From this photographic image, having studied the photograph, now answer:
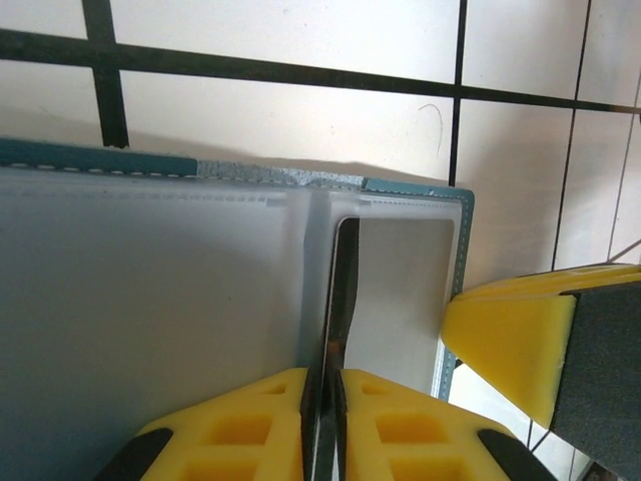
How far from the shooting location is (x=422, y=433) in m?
0.07

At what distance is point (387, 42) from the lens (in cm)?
9.9

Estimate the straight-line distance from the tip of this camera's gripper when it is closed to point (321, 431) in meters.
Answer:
0.01

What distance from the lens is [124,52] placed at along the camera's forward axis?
63 millimetres

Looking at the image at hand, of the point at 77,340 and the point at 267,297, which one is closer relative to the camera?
the point at 77,340

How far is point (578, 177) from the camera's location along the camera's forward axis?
20.3cm

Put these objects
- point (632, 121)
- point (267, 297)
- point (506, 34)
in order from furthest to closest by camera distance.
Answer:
point (632, 121)
point (506, 34)
point (267, 297)

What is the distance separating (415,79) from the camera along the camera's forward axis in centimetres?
10.8

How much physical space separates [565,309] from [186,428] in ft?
0.30

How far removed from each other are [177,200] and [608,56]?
0.23 metres

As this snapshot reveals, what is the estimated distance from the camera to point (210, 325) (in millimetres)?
75

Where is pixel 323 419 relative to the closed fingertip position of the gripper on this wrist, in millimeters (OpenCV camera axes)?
(0, 8, 0)

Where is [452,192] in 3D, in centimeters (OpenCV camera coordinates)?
(4.2, -1.6, 12.5)

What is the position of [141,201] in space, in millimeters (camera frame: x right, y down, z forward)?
(-28, -7, 63)

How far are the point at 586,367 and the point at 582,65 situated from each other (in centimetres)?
14.9

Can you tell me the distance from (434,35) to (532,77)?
0.213 feet

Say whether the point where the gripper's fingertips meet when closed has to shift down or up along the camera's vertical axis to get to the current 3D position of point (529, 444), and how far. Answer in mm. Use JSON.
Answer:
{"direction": "down", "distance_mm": 86}

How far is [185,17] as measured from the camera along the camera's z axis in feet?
0.22

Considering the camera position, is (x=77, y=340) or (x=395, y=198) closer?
(x=77, y=340)

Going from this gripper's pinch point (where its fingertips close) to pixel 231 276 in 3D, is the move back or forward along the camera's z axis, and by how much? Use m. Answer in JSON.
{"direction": "back", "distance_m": 0.018}

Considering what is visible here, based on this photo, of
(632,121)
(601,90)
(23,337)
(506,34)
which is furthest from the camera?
(632,121)

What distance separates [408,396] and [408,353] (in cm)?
4.6

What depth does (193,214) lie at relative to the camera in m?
0.07

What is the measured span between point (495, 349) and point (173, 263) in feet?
0.30

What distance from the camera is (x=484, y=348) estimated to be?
116 mm

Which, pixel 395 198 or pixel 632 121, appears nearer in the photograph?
pixel 395 198

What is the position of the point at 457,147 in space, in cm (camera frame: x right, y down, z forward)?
(4.5, -3.1, 12.7)
